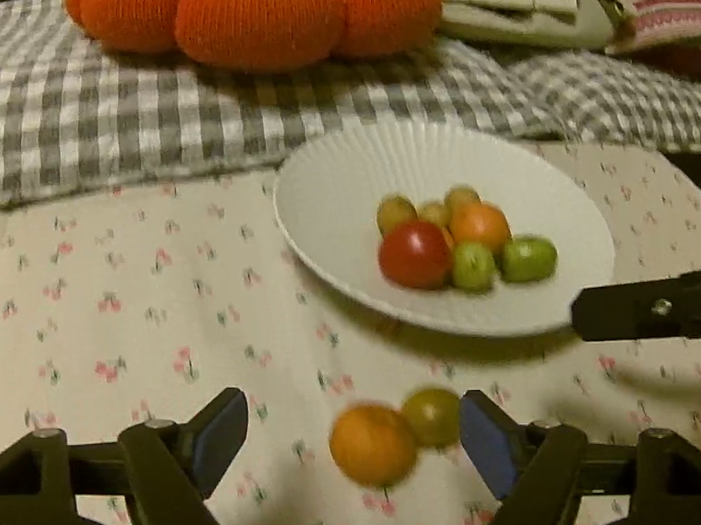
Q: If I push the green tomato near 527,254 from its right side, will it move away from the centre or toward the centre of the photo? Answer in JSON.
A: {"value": "toward the centre"}
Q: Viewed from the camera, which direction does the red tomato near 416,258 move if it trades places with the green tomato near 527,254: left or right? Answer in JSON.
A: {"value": "right"}
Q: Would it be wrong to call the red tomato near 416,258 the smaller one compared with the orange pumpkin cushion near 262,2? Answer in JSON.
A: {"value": "no"}
